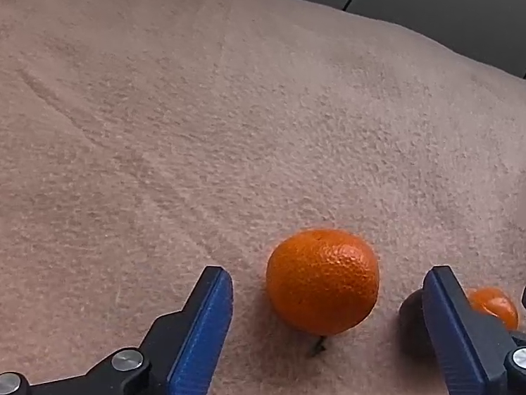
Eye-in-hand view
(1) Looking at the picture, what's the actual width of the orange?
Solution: Roughly 37 millimetres.
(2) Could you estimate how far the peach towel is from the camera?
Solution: It's about 169 millimetres away.
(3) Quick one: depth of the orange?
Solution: Somewhere near 128 millimetres.
